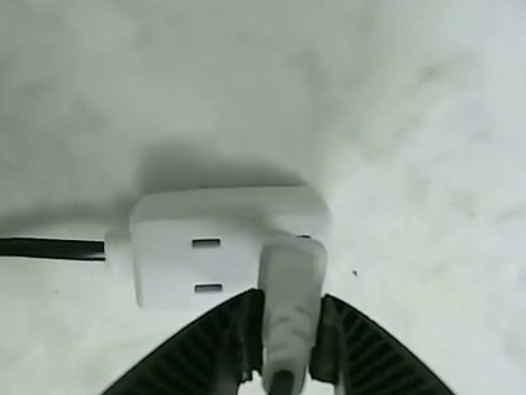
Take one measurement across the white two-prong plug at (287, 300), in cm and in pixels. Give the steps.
True span ~ 2.9 cm
Edge pixels: (277, 373), (296, 237)
Span in the image = sqrt((296 - 277)**2 + (373 - 237)**2) = 137 px
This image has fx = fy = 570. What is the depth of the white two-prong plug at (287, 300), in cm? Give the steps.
Distance from the camera = focal length * true span / span in the image = 570 * 2.9 / 137 = 12.1 cm
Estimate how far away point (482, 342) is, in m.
0.176
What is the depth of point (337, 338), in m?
0.118
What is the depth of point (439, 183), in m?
0.159
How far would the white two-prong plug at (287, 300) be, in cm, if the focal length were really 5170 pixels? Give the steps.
Distance from the camera = focal length * true span / span in the image = 5170 * 2.9 / 137 = 109.4 cm
